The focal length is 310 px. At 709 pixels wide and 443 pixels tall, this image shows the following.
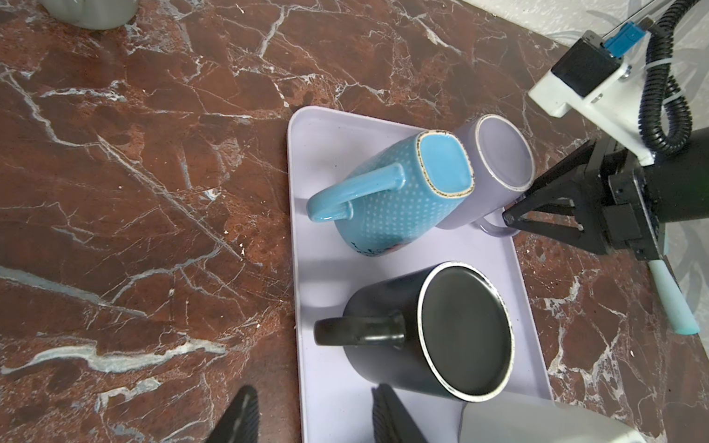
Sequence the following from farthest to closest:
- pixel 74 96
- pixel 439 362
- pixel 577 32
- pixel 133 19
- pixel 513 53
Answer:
pixel 577 32 > pixel 513 53 > pixel 133 19 > pixel 74 96 > pixel 439 362

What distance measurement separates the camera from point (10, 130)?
191mm

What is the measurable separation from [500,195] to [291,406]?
0.791ft

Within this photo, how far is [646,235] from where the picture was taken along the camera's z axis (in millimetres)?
240

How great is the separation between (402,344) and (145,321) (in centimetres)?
17.4

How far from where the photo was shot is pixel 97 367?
0.591ft

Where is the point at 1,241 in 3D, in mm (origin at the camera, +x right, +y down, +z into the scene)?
(-227, 12, 173)

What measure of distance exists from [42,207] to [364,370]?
25.7 cm

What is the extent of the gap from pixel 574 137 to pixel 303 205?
0.52m

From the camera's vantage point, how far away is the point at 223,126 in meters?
0.27

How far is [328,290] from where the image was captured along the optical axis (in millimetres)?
272

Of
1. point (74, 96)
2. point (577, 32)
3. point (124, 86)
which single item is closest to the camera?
point (74, 96)

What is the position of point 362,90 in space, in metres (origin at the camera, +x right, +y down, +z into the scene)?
(0.006, -0.143, 0.372)

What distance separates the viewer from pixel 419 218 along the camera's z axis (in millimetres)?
241

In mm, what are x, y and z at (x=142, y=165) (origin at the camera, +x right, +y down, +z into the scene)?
(-168, -41, 228)

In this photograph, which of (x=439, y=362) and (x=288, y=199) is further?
(x=288, y=199)

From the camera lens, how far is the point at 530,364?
35.9 cm

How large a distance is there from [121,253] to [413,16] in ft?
1.53

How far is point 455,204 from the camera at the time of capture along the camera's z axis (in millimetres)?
238

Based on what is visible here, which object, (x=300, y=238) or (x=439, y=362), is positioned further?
(x=300, y=238)

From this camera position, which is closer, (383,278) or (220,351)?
(220,351)

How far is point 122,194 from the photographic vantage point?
216 millimetres

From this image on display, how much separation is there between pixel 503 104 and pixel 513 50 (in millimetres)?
136
